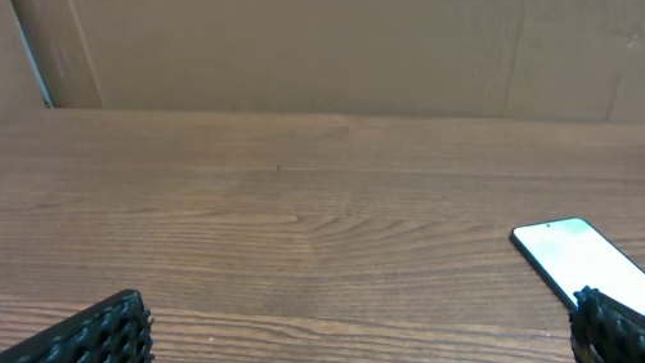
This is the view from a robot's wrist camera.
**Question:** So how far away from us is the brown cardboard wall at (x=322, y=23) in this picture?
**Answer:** It's roughly 0.574 m from the lens.

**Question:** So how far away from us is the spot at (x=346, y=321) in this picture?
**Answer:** It's roughly 0.302 m from the lens.

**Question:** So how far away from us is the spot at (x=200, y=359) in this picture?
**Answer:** It's roughly 0.285 m from the lens.

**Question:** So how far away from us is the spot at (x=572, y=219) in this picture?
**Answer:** It's roughly 0.368 m from the lens.

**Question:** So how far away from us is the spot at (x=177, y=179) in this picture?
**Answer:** It's roughly 0.482 m from the lens.

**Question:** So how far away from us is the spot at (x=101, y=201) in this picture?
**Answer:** It's roughly 0.451 m from the lens.

